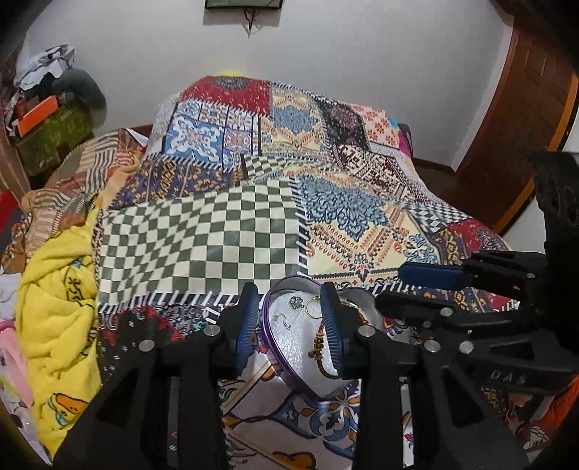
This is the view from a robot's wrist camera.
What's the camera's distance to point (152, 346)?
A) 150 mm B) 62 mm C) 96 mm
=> B)
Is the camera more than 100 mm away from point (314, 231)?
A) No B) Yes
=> B)
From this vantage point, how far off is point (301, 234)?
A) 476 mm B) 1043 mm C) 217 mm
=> C)
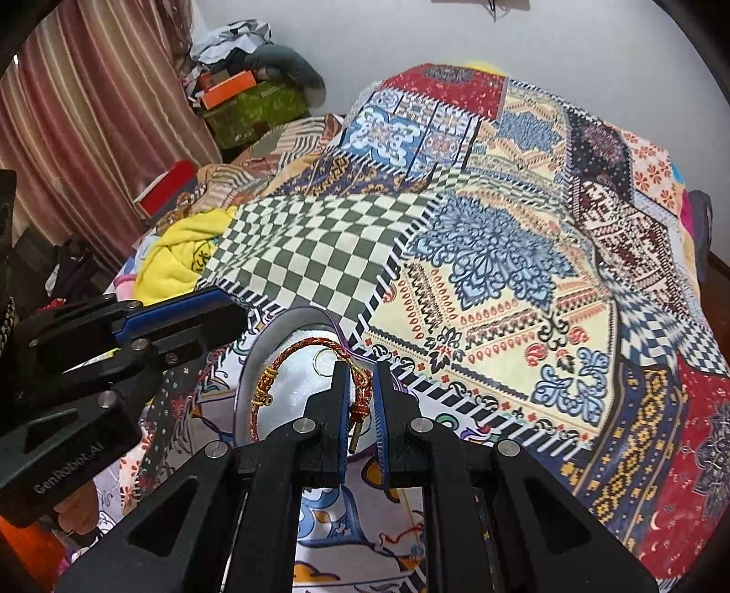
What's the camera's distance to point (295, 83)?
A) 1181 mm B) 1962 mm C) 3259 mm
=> A)
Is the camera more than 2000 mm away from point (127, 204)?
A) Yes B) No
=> B)
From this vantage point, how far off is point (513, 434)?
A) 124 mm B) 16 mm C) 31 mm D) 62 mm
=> A)
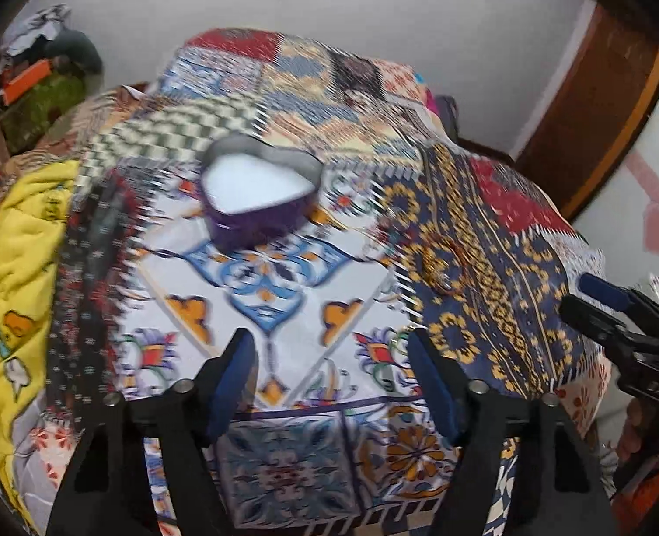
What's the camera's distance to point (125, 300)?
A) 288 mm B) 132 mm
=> B)
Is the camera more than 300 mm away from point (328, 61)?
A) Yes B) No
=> A)
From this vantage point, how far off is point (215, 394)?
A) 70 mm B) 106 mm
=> A)
